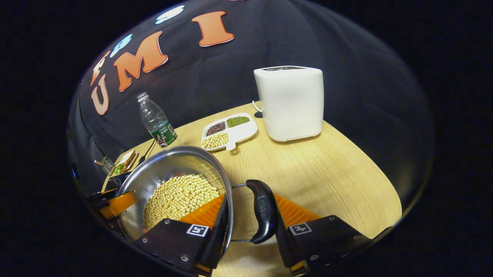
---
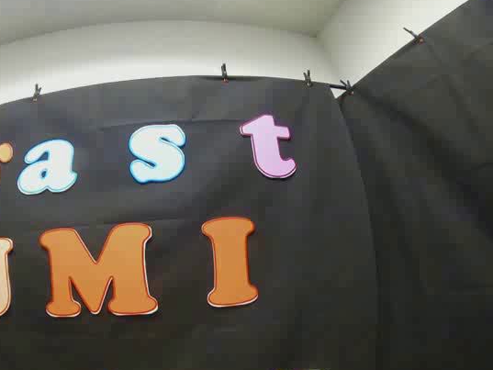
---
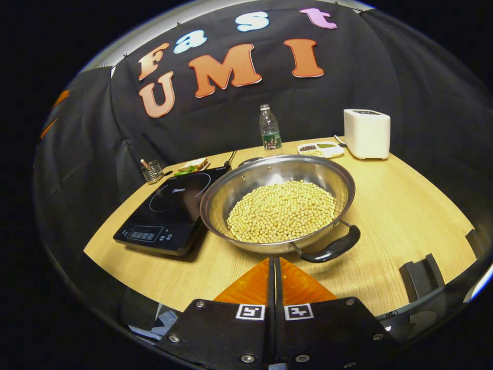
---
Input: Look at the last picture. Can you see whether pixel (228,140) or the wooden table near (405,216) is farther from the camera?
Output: Pixel (228,140)
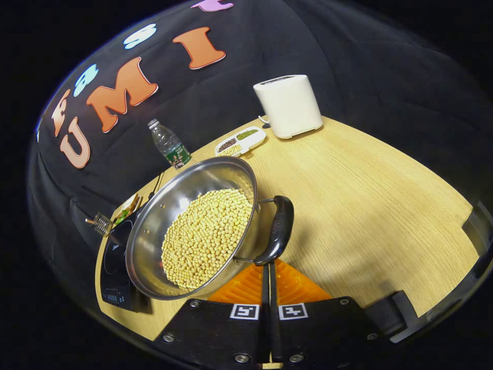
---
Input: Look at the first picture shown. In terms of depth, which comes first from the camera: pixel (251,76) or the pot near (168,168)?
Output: The pot near (168,168)
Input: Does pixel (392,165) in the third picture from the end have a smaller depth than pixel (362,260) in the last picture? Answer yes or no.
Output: No
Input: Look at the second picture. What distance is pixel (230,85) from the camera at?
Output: 1150 mm
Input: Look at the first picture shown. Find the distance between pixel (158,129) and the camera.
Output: 233 mm
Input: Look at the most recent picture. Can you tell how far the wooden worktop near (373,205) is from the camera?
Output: 151 mm
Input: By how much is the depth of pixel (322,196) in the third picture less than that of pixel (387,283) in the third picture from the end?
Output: 634 mm
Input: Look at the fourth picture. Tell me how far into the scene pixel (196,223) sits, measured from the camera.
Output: 266 mm
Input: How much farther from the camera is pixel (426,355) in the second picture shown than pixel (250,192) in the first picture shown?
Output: 479 mm
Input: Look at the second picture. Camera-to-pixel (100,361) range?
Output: 620 mm
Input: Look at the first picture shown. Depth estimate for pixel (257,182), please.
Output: 139 mm
